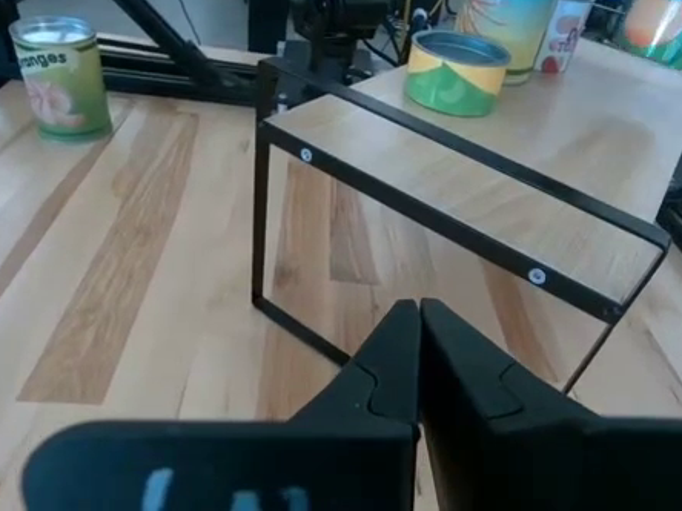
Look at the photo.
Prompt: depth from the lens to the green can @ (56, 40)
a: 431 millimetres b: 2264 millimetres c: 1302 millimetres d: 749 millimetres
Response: a

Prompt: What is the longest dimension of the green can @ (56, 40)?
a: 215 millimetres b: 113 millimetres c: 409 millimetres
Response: b

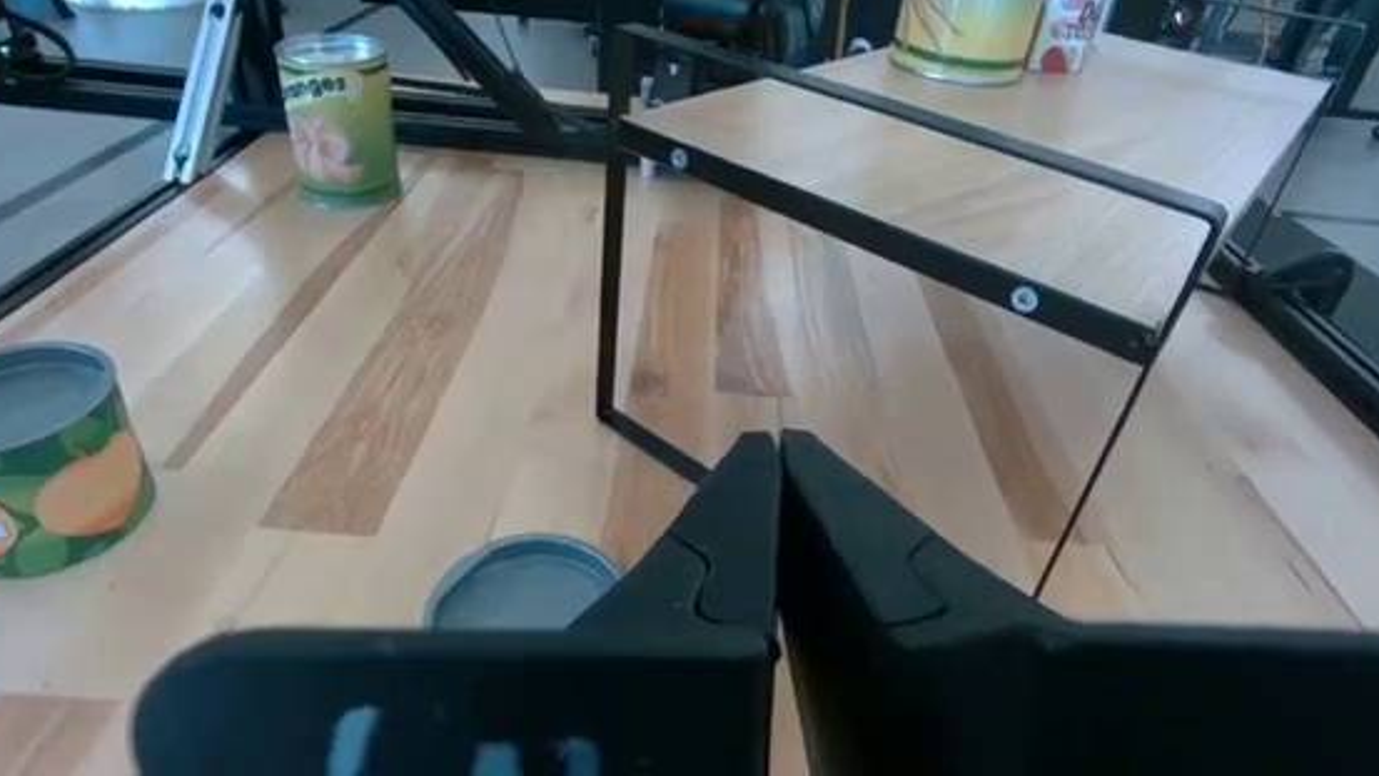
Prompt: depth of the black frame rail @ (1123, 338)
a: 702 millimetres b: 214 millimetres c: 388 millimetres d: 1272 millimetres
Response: b

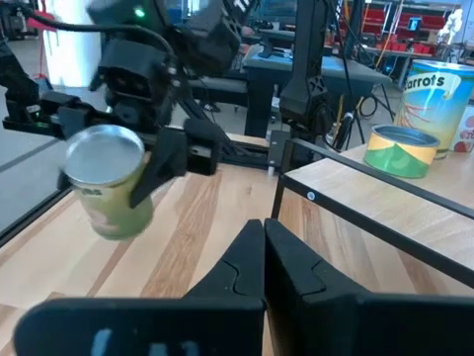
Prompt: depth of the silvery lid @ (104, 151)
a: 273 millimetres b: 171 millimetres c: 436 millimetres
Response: a

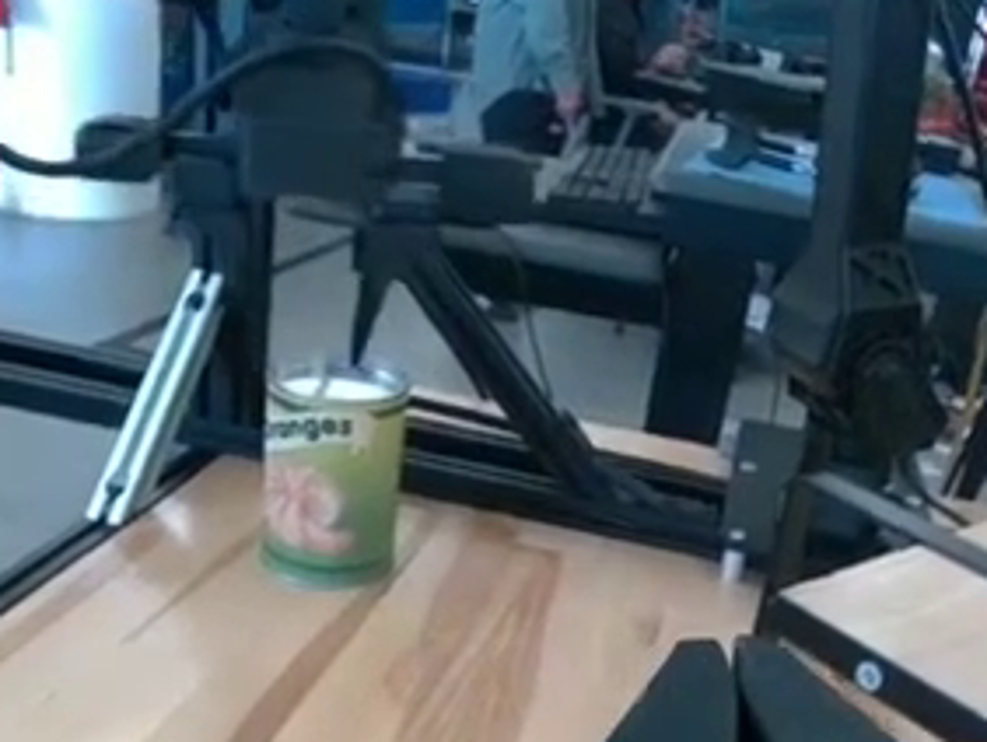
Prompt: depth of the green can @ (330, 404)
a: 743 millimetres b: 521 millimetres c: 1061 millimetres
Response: b

